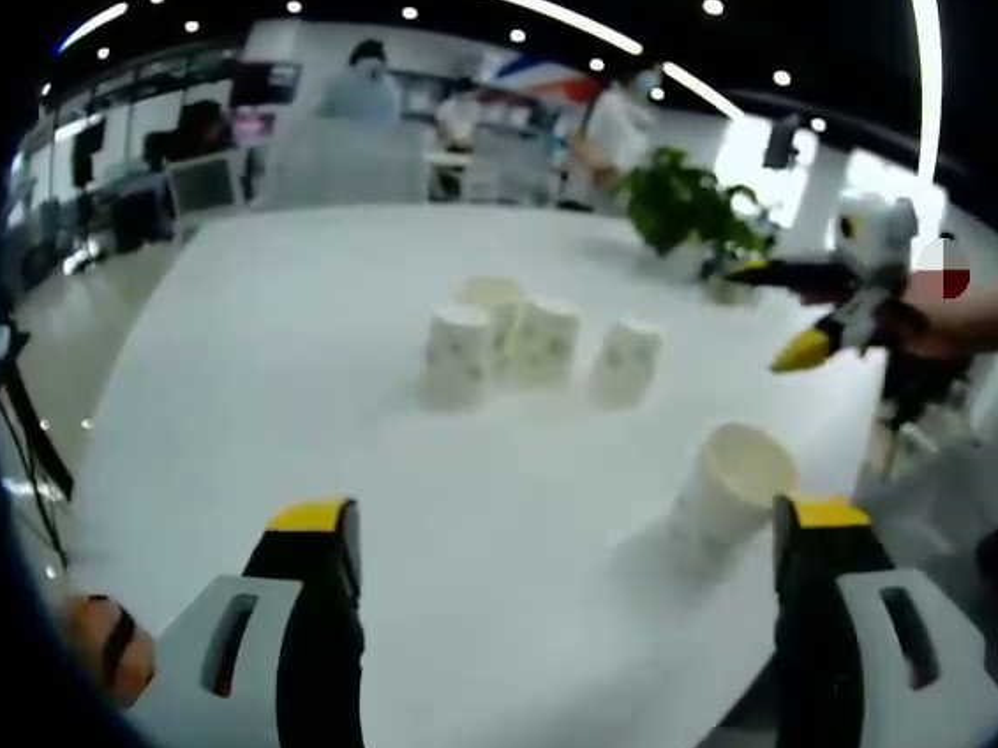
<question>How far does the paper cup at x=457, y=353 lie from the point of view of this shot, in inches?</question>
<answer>Approx. 11.8 in.</answer>
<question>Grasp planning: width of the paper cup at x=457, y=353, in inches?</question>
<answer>Approx. 2.3 in.</answer>
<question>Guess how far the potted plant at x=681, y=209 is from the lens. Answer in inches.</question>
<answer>Approx. 29.0 in.</answer>
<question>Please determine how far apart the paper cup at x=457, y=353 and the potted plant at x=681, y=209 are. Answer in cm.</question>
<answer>Approx. 62.8 cm.</answer>
